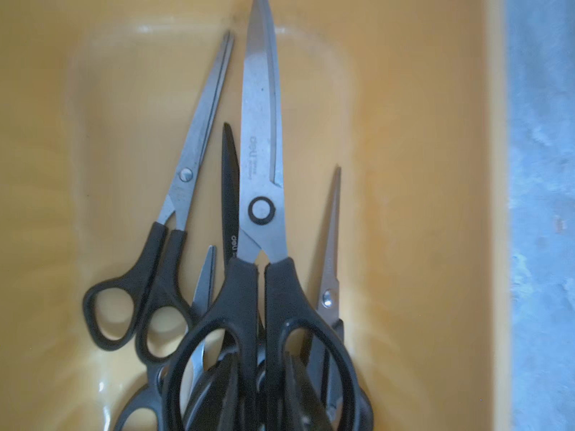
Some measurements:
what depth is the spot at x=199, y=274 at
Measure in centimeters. The depth is 11.2 cm.
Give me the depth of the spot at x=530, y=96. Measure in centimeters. I'd say 14.3 cm.
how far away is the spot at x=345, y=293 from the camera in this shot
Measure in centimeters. The spot at x=345, y=293 sits about 12.4 cm away.
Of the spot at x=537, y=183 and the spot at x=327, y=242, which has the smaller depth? I'd say the spot at x=327, y=242.
